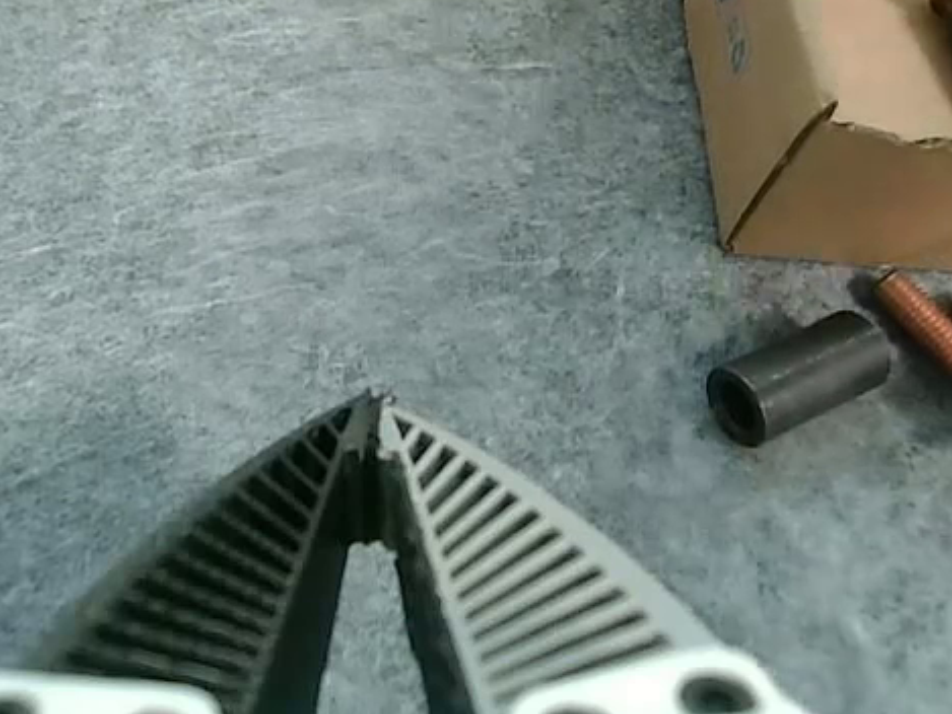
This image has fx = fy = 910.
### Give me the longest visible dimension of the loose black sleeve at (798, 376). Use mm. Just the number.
39

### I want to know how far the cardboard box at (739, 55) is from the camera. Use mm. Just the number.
215

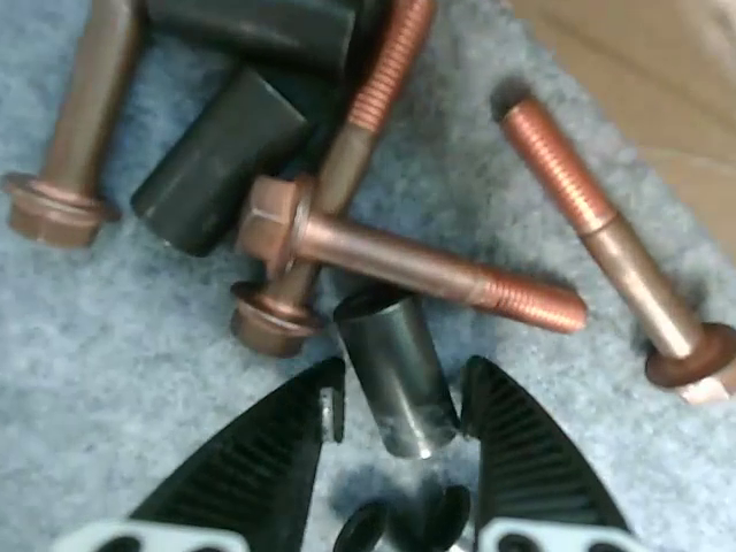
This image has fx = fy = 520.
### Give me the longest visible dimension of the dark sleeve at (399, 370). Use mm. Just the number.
38

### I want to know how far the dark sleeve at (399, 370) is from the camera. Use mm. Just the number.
107

